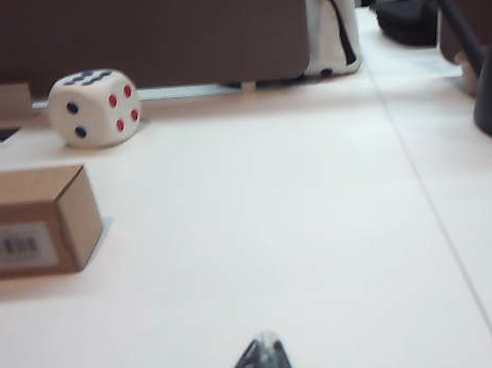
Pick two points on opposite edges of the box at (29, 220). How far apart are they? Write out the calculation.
Physical span ≈ 8.5 cm
Edge pixels: (25, 170), (34, 274)
Span in pixels = sqrt((34 - 25)^2 + (274 - 170)^2) = 104 px
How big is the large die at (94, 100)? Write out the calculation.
Physical span ≈ 9.9 cm
Edge pixels: (94, 71), (94, 147)
Span in pixels = 147 - 71 = 76 px
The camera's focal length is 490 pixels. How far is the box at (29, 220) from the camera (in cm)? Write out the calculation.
Distance = focal length * physical span / span in pixels = 490 * 8.5 / 104 = 40.0 cm
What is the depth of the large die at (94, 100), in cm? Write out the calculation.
Distance = focal length * physical span / span in pixels = 490 * 9.9 / 76 = 63.8 cm
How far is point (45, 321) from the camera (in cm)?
34.0
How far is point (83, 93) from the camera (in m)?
0.582
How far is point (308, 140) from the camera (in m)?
0.590
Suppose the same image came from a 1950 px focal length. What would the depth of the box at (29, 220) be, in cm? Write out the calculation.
Distance = focal length * physical span / span in pixels = 1950 * 8.5 / 104 = 159.4 cm
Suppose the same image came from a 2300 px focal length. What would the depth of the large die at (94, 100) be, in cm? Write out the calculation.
Distance = focal length * physical span / span in pixels = 2300 * 9.9 / 76 = 299.6 cm
